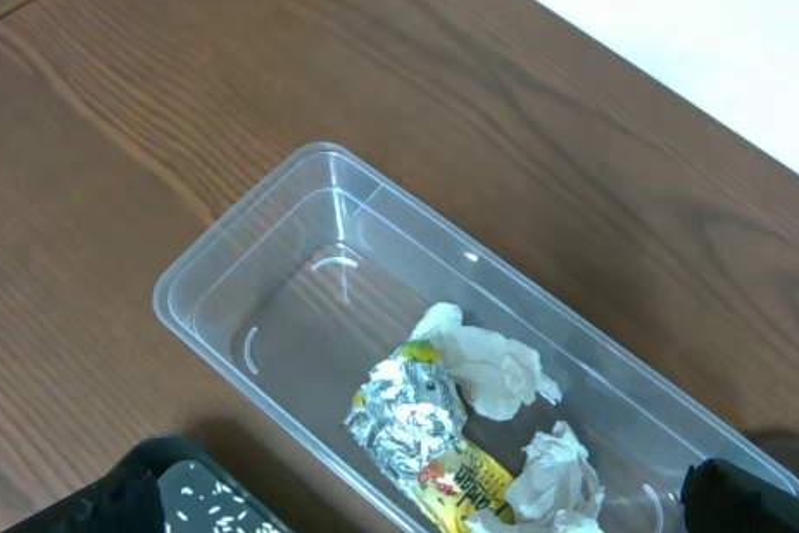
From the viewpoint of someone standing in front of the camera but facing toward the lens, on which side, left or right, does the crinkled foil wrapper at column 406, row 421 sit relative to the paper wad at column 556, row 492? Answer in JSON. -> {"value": "right"}
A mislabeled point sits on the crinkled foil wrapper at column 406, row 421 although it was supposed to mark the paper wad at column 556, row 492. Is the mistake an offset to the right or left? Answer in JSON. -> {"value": "left"}
